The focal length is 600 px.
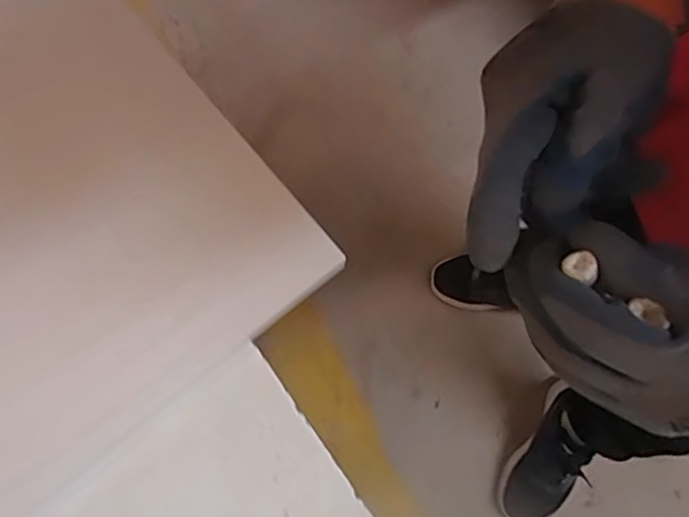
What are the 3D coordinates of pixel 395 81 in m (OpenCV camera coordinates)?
(0.107, -0.377, 1.258)

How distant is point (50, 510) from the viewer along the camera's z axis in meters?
0.286

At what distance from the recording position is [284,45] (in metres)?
1.265

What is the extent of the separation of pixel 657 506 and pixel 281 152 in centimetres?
89.1

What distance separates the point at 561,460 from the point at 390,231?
0.466 meters

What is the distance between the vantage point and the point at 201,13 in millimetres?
1261

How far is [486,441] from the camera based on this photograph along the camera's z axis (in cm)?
103.8

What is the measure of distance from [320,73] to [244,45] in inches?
6.85

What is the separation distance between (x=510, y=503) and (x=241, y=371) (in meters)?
0.815

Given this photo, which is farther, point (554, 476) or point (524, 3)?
point (524, 3)

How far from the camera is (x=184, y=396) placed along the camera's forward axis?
303mm

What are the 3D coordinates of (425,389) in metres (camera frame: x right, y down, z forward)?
(0.139, 0.224, 1.055)

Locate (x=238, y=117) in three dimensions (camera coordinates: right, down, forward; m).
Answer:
(-0.217, -0.288, 1.199)

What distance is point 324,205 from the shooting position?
114.3 centimetres

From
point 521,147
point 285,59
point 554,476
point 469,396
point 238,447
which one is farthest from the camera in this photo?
point 285,59

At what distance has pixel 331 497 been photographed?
29.6 centimetres

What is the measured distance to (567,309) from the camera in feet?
0.792

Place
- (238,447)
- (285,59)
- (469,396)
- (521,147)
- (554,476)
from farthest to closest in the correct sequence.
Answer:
1. (285,59)
2. (469,396)
3. (554,476)
4. (238,447)
5. (521,147)

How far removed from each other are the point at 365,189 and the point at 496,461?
20.87 inches

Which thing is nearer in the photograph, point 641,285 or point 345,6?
point 641,285

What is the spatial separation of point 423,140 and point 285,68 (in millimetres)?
335

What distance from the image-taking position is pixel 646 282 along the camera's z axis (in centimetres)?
23.9

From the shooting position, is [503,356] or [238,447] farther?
[503,356]
